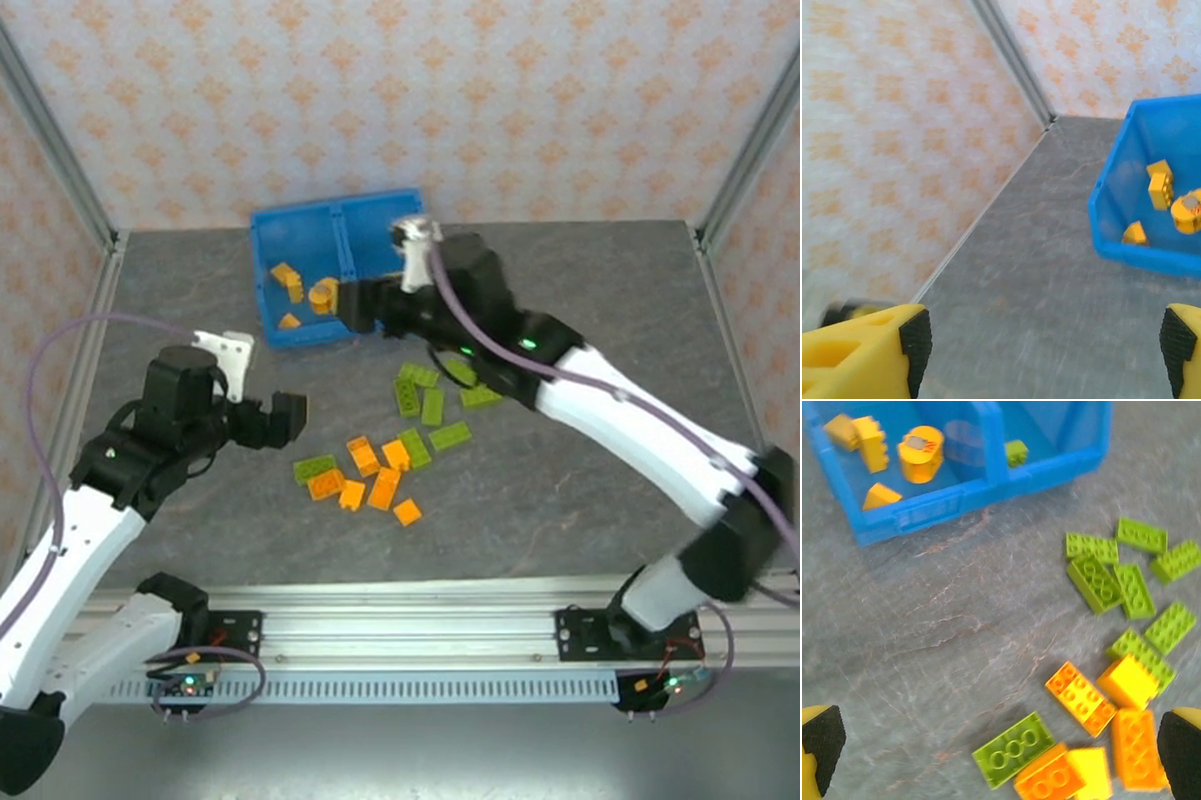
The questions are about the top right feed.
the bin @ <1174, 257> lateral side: right
